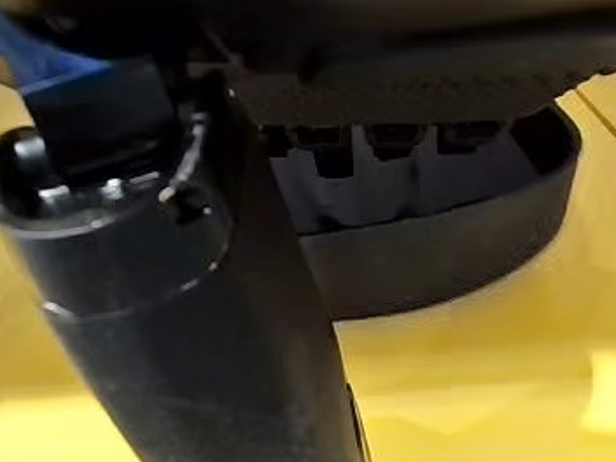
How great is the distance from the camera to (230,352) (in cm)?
6.2

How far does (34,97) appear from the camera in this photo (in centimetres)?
5.6

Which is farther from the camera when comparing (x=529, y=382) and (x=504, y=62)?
(x=529, y=382)

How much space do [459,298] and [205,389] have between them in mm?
119

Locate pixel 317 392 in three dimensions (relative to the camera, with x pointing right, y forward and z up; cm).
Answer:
(0.1, 7.1, -2.2)

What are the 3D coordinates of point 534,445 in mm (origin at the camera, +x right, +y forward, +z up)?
(56, 125, -53)

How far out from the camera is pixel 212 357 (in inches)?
2.40

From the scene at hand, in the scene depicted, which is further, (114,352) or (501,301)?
(501,301)

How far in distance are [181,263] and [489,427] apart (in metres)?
0.106

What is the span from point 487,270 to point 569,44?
11.9 centimetres

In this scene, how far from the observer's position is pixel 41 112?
2.22 inches

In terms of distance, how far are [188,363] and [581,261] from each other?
0.497ft

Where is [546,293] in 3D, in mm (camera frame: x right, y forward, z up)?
(76, 161, -20)

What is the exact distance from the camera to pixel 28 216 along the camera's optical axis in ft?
0.188

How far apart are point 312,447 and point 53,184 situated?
4.7 centimetres

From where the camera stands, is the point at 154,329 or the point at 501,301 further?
the point at 501,301

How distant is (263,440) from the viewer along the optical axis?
0.224 feet

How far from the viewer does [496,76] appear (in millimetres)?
63

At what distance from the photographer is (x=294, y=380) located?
68 mm

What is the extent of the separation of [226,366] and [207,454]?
14mm

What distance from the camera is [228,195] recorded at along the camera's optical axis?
5.7cm
